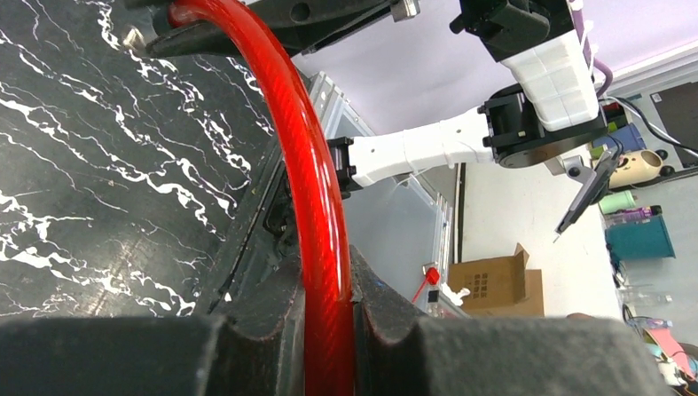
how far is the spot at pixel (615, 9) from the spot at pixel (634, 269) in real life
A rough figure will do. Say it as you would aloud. Two hundred twenty centimetres
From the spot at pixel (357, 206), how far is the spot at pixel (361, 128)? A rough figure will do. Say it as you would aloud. Twenty centimetres
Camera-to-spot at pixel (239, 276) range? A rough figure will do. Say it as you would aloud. Fifty-five centimetres
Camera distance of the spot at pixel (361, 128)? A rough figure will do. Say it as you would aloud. Eighty-nine centimetres
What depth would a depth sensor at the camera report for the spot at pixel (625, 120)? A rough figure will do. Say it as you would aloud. Two hundred ninety-five centimetres
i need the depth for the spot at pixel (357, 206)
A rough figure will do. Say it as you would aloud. Eighty-one centimetres
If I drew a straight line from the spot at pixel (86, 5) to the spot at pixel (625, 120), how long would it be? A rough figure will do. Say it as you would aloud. Three hundred forty-nine centimetres
